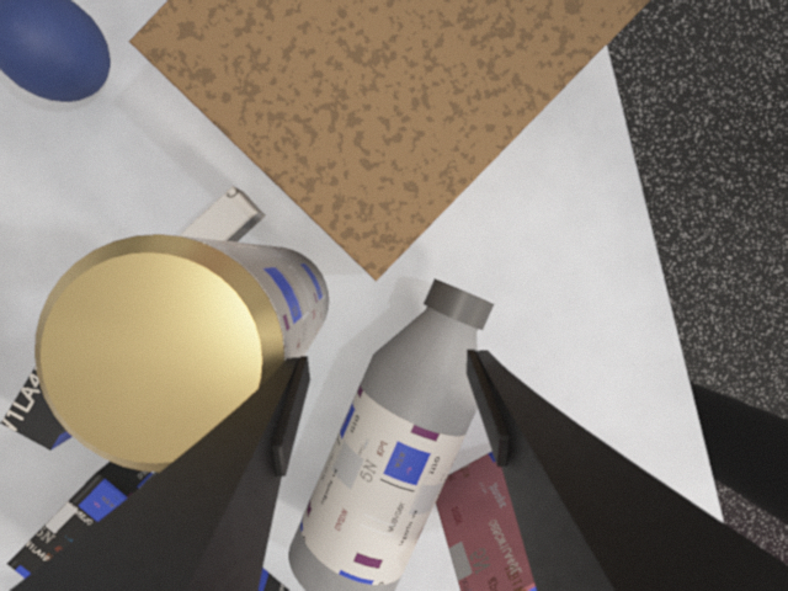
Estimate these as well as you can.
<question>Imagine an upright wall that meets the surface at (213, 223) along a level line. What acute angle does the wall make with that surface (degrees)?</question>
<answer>90°</answer>
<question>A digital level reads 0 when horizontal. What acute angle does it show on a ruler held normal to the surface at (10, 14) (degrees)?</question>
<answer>82°</answer>
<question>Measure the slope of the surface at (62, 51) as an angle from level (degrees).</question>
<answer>48°</answer>
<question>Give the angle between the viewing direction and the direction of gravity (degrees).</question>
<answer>6°</answer>
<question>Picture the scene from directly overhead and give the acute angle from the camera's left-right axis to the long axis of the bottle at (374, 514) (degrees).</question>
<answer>67°</answer>
